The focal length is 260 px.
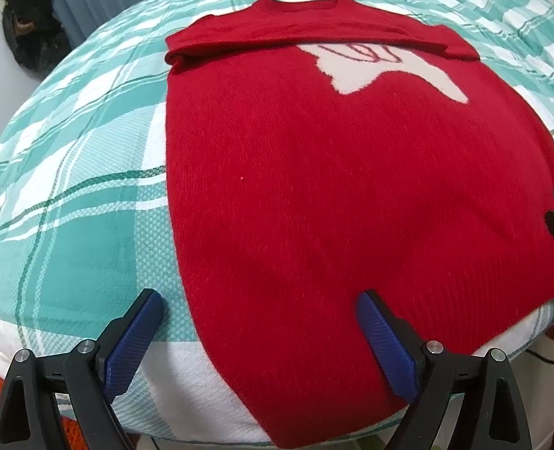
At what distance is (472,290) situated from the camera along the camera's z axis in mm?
86

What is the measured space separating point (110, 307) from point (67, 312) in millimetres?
31

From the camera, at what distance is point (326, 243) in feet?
0.327

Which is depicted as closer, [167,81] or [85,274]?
[85,274]

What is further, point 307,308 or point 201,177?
point 201,177

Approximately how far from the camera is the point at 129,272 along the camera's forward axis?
0.101 metres

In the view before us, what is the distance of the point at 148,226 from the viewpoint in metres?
0.111

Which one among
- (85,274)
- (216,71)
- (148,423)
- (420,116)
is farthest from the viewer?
(216,71)

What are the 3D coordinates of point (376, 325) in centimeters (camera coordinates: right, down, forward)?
(3.6, 3.5, 8.1)

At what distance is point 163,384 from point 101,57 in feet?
1.810

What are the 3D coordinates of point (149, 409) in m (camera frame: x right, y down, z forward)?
(-0.054, 0.081, 0.080)

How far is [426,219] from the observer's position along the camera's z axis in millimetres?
100

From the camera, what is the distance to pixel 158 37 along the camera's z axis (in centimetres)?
30.2

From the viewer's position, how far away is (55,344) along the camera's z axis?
8.6 cm

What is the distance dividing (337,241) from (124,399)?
121 millimetres

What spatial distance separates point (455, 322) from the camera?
0.084 metres

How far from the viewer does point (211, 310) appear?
3.60 inches

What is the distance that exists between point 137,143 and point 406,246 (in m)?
0.165

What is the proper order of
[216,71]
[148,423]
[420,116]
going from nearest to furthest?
[148,423]
[420,116]
[216,71]

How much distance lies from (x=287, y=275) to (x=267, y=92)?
0.380 feet

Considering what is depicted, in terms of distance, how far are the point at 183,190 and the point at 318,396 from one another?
10.8cm

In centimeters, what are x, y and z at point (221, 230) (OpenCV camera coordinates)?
(-2.3, 0.2, 10.6)
